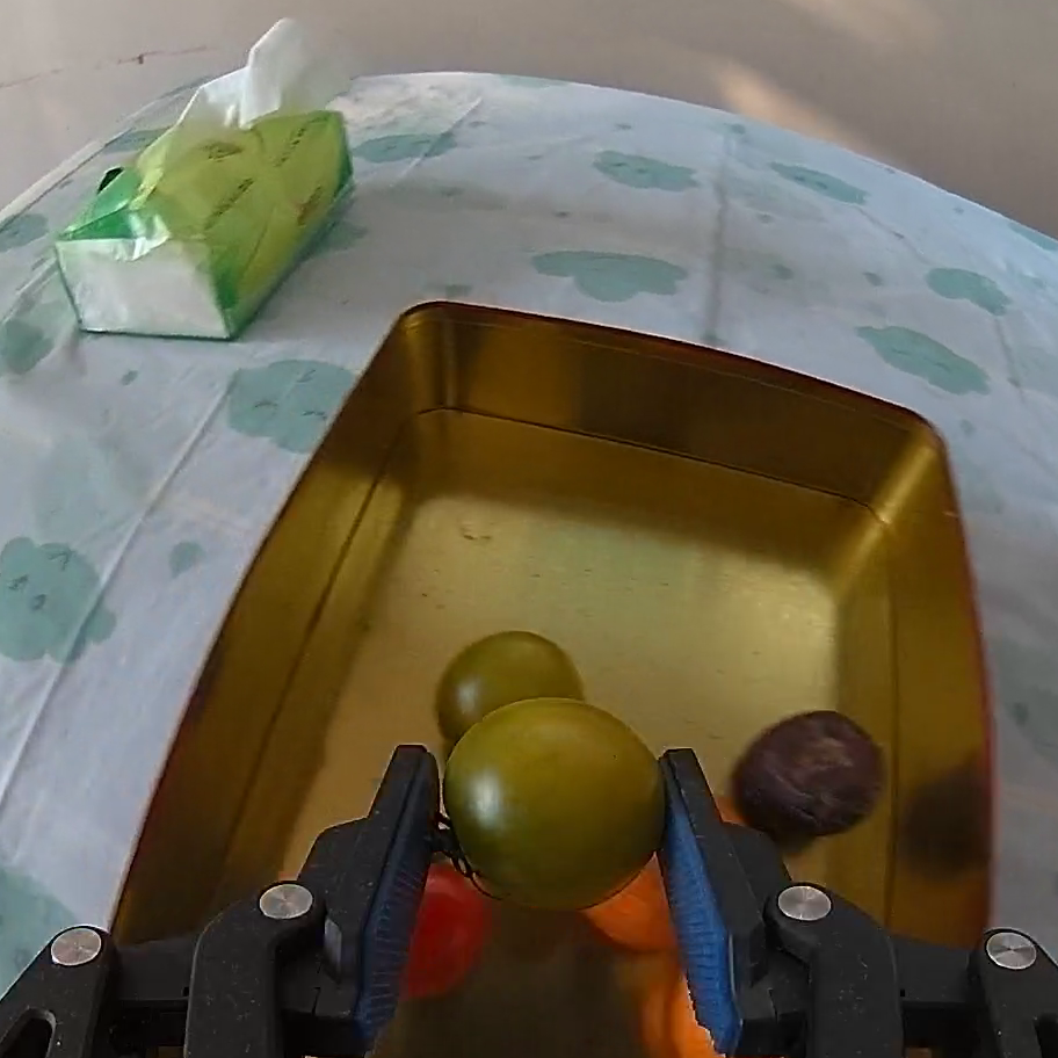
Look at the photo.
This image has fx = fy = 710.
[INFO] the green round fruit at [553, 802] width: 3.2 cm
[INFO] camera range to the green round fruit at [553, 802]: 9.9 cm
